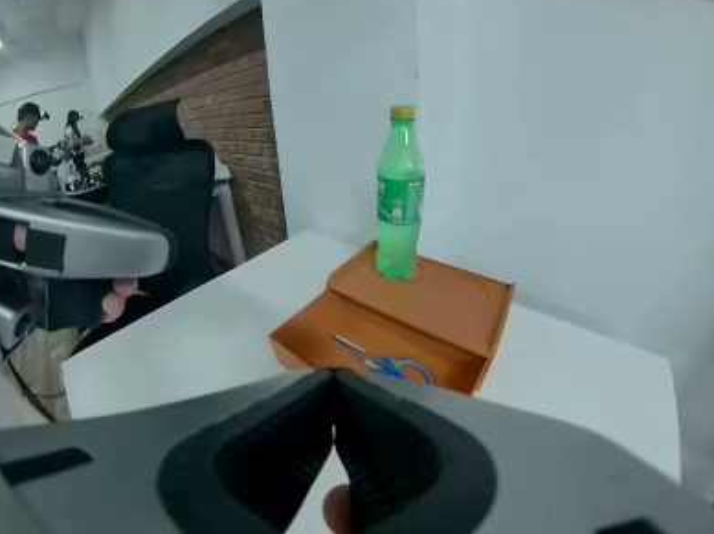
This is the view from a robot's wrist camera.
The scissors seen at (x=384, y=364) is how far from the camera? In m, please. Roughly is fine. 0.33 m
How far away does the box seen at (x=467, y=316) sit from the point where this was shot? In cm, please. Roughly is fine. 32 cm
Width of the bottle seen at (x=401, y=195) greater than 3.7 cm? Yes
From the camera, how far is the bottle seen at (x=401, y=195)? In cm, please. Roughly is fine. 33 cm
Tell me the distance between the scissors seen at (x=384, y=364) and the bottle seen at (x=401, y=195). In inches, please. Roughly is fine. 8 in
